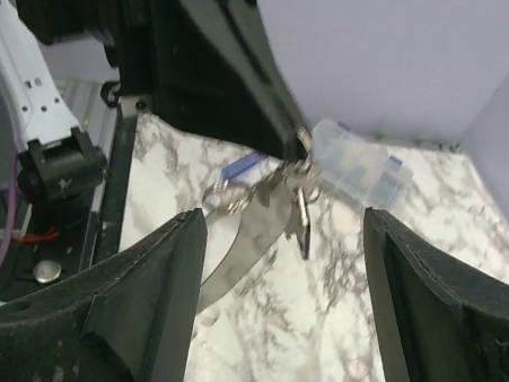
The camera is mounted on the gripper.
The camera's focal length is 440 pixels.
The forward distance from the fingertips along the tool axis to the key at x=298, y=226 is 2.5 cm.
